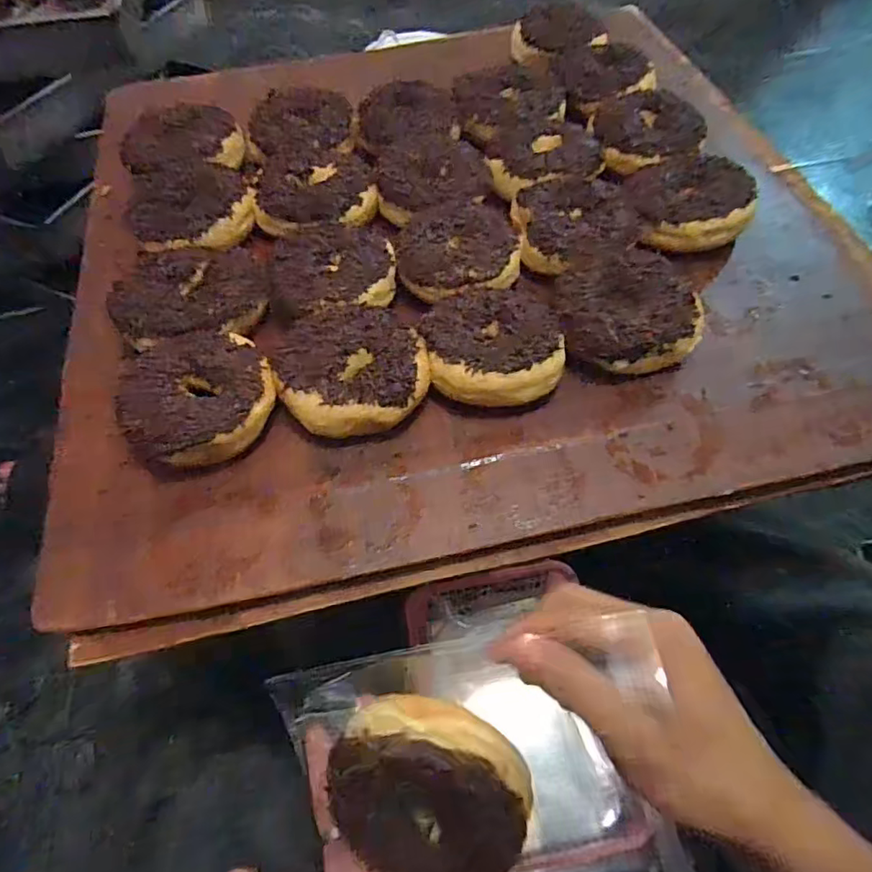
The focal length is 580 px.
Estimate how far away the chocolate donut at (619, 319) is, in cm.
38.4
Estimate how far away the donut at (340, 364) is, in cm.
37.1
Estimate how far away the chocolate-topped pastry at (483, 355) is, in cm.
37.6
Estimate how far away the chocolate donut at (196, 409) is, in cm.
36.2
